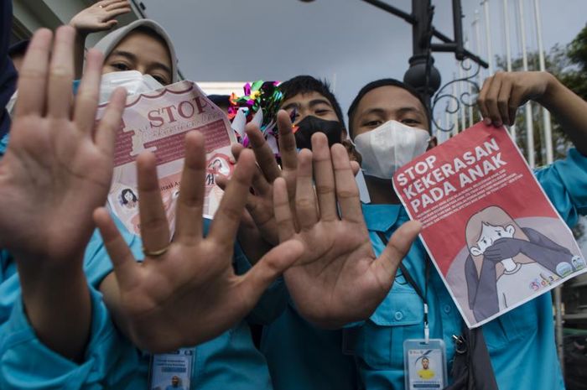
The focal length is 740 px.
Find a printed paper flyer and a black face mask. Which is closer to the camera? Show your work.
Printed paper flyer: at (168, 147), depth ≈ 119.3 cm
Black face mask: at (316, 127), depth ≈ 163.7 cm
Depths: 119.3 < 163.7
Answer: printed paper flyer
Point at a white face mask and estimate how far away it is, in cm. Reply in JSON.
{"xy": [390, 148], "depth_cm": 147.6}
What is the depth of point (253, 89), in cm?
141.8
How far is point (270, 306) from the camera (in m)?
1.250
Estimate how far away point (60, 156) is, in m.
0.906
